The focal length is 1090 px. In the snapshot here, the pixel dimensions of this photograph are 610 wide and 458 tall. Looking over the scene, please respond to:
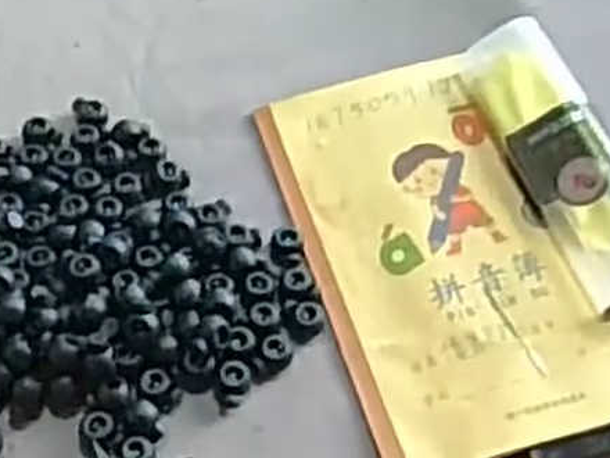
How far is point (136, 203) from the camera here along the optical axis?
20.06 inches

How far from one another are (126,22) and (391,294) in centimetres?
22.0

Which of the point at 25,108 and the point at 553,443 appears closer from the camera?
the point at 553,443

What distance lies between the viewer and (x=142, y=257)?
48.1cm

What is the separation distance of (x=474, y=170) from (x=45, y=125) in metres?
0.21

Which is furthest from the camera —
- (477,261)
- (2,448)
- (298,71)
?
(298,71)

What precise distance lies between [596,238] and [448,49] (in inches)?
5.22

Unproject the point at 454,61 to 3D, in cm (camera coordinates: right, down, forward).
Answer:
(7.6, -8.5, 56.1)

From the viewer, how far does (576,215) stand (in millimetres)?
504

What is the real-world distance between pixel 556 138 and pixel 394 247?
9.3 centimetres

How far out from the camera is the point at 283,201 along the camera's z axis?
1.703ft

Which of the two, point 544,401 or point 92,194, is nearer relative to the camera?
point 544,401

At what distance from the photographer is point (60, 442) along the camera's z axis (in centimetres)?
44.5

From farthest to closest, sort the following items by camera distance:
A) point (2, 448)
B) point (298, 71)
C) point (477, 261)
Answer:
point (298, 71)
point (477, 261)
point (2, 448)

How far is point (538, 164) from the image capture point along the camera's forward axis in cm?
51.6

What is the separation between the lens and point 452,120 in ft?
1.79

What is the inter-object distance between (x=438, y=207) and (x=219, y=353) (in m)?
0.13

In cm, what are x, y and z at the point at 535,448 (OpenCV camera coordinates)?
(9.5, 9.0, 45.2)

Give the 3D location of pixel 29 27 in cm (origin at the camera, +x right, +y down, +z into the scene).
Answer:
(-15.0, -11.0, 58.6)

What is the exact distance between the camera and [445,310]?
1.586 feet

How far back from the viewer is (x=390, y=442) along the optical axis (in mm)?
452

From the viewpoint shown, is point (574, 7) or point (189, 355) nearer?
point (189, 355)
